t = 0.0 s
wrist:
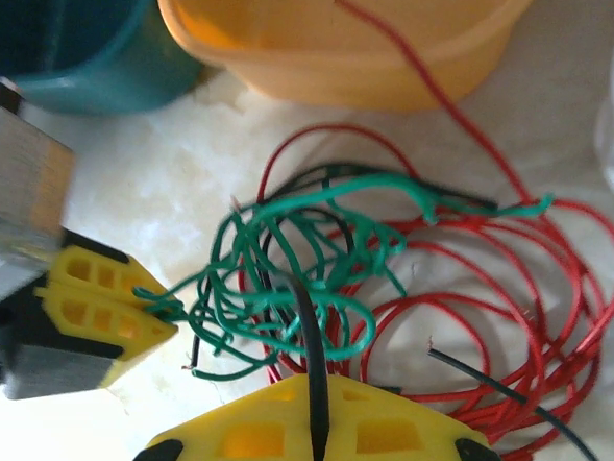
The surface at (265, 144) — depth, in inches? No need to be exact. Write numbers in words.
nine inches
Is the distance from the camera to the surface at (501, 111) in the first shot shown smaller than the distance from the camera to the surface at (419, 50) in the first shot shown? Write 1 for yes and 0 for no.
0
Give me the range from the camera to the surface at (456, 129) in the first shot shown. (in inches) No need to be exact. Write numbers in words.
eight inches
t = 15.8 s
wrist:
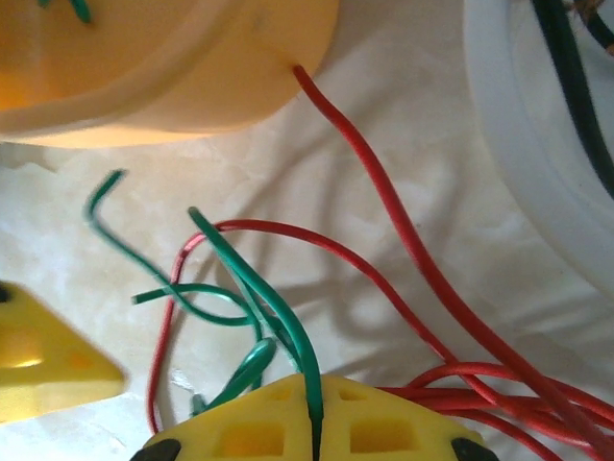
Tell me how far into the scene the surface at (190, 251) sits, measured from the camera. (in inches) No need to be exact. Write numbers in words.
six inches
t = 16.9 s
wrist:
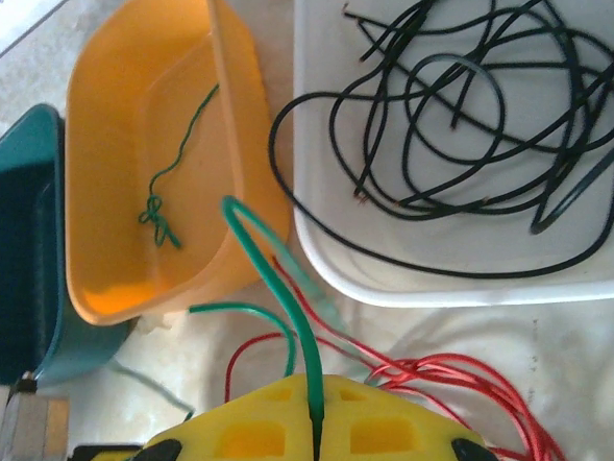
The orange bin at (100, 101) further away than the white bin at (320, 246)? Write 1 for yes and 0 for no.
1
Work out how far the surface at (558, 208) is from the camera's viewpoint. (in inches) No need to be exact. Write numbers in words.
seven inches
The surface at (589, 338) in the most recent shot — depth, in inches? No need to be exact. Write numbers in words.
seven inches
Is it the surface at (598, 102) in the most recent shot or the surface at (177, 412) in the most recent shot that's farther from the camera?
the surface at (177, 412) in the most recent shot
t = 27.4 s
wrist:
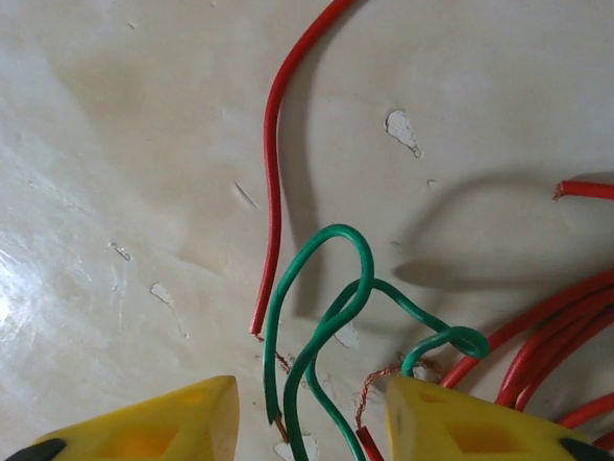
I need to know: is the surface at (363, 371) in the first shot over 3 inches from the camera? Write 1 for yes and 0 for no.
1
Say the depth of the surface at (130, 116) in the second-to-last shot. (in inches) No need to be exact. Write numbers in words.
fifteen inches
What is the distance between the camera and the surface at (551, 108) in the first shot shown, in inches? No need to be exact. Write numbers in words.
seven inches
